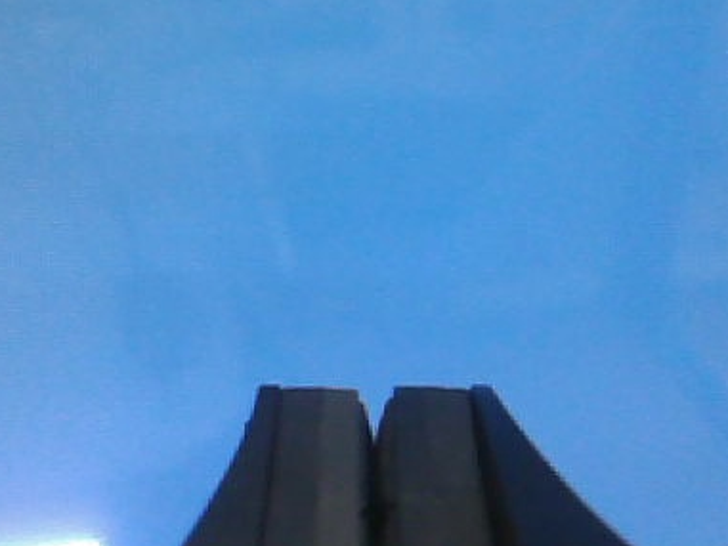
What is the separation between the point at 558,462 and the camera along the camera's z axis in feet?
1.19

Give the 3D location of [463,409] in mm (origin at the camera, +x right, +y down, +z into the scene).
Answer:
(11, 15, 105)

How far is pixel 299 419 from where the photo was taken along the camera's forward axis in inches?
3.99

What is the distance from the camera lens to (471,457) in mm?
98

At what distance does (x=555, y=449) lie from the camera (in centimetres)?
36.4

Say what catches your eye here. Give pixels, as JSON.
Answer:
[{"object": "blue door", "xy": [375, 86]}]

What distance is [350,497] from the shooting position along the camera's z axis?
90 millimetres

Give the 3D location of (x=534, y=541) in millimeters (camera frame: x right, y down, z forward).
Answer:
(14, 23, 82)

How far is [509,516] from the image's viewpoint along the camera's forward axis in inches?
3.40

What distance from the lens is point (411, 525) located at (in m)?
0.09

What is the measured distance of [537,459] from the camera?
3.86 inches
